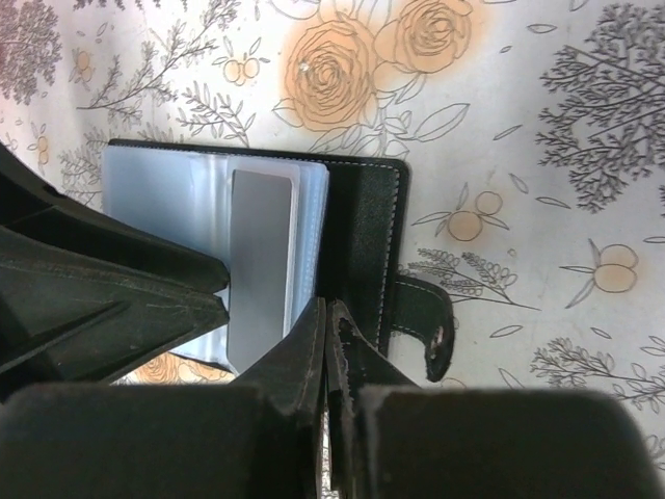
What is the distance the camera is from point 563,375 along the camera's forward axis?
14.6 cm

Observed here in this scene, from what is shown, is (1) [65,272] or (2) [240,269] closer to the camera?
(1) [65,272]

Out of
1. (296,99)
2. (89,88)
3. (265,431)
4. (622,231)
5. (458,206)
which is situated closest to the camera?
(265,431)

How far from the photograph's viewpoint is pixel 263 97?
18.9cm

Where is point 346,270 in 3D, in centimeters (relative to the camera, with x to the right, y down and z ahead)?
(0.5, 0.8, 17.2)

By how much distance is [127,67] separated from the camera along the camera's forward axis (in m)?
0.23

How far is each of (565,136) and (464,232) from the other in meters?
0.04

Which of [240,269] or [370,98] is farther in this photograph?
[240,269]

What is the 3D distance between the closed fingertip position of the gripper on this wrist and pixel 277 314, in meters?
0.04

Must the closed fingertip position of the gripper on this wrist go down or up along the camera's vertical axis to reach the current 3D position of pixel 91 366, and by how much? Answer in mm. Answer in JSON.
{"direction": "down", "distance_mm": 24}

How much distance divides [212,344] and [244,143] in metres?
0.09

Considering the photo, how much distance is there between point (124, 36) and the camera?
224 mm

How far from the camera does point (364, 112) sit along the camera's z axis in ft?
0.55

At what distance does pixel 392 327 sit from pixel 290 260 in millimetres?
46

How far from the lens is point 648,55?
0.13m

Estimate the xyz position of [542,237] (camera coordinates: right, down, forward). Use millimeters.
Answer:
(68, -4, 144)

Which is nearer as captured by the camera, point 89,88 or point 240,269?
point 240,269

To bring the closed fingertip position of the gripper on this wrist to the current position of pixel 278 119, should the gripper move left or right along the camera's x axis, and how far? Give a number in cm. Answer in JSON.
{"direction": "left", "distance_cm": 2.0}

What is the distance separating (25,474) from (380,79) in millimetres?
159

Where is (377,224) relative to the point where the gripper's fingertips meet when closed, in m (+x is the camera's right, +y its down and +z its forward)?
(0.018, -0.029, 0.015)

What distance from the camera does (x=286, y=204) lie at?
6.63 inches

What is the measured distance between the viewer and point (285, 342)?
10.2 cm

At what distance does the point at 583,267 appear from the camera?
0.458 feet

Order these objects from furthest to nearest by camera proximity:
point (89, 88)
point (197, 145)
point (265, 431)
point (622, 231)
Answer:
point (89, 88) > point (197, 145) > point (622, 231) > point (265, 431)

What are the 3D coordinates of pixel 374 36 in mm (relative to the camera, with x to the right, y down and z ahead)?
(15, -77, 163)

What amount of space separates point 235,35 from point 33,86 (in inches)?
6.09

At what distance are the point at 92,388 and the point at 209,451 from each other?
1.1 centimetres
